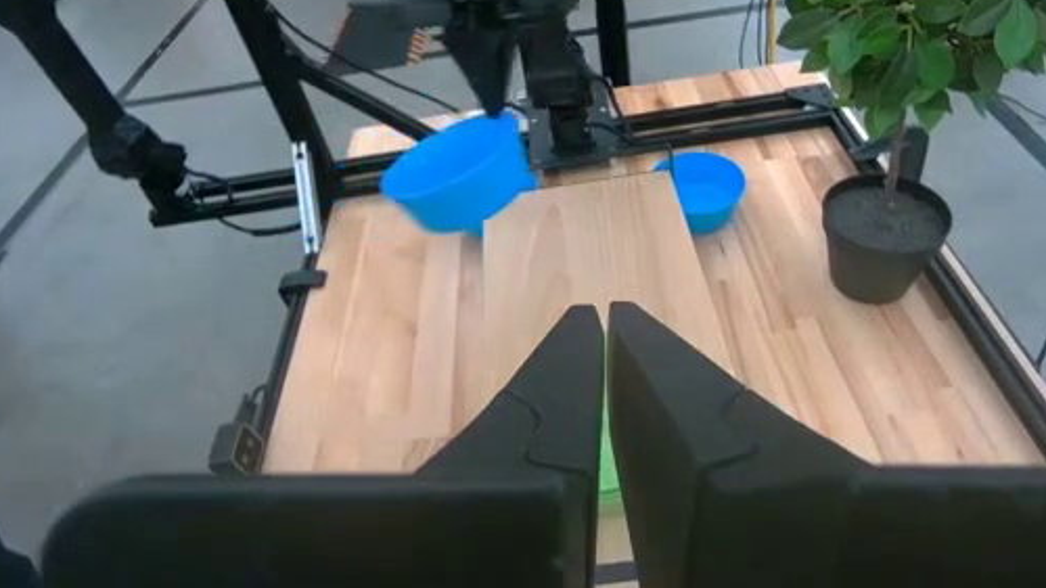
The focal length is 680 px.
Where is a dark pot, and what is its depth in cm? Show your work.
Pixel: (883, 239)
Edge pixels: (887, 199), (887, 302)
Apparent size = 302 - 199 = 103 px
Real size ≈ 10.6 cm
Depth = focal length · real size / apparent size = 680 · 10.6 / 103 = 70.0 cm
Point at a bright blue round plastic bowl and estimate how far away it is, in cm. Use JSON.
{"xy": [710, 178], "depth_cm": 85.0}
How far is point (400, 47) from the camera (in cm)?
310.2
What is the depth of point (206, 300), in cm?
208.9
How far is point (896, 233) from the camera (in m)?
0.67
